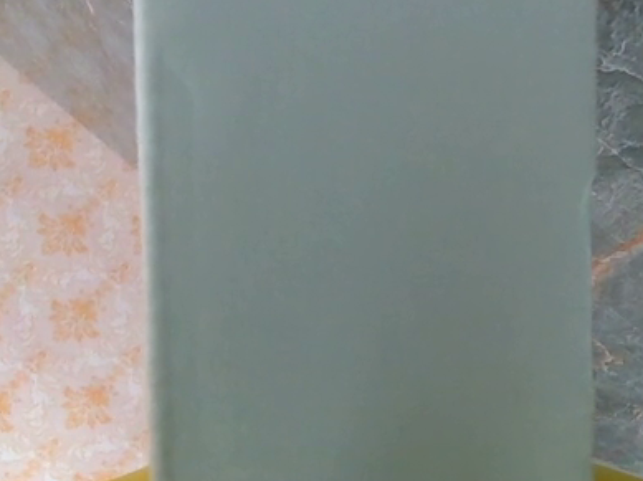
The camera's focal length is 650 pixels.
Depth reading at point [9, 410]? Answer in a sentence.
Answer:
That's 0.701 m.
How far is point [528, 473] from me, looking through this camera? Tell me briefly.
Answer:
Around 0.060 m.
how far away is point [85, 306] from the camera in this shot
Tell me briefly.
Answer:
About 0.727 m from the camera.
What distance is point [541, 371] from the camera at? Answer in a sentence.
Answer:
I'd say 0.059 m.
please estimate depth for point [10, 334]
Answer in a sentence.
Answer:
It's roughly 0.706 m from the lens.
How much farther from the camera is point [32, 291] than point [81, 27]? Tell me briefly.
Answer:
Looks like 0.346 m.
